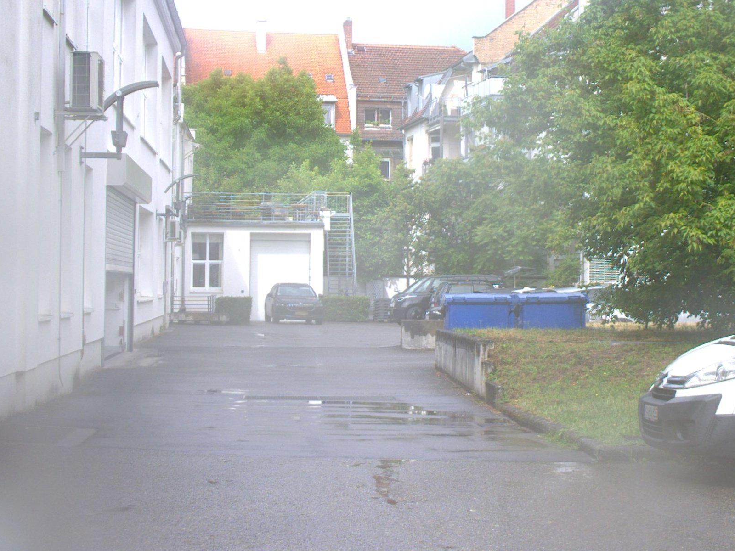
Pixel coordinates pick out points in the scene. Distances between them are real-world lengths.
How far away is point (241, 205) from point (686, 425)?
57.0 metres

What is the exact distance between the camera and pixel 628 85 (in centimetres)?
2347

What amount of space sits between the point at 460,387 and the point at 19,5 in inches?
399

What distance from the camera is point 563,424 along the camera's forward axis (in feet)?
53.6

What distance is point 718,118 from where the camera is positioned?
20.2 meters

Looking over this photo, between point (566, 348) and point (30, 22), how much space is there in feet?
29.3

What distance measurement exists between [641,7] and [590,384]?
5.88m

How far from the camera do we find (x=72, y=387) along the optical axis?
806 inches

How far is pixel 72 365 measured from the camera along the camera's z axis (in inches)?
802

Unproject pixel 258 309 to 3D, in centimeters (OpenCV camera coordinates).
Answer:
(-369, 116, 5341)

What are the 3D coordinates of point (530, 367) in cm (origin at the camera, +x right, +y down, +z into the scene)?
(220, 124, 2127)

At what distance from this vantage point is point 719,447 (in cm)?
1195

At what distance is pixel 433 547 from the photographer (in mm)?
8752

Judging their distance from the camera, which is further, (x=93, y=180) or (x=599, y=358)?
(x=93, y=180)

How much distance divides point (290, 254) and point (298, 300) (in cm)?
790

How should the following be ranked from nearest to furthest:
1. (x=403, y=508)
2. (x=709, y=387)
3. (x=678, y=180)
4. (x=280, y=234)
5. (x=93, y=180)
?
(x=403, y=508) → (x=709, y=387) → (x=678, y=180) → (x=93, y=180) → (x=280, y=234)

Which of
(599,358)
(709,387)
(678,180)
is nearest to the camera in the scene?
(709,387)

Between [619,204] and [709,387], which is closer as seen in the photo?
[709,387]

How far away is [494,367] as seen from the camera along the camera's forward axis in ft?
71.3

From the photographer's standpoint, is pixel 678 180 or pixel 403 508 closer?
pixel 403 508

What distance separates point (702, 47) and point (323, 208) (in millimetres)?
53692

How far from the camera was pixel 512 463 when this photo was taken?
13.3 m

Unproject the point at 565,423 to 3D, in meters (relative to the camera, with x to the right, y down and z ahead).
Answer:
(2.07, 1.53, 16.49)
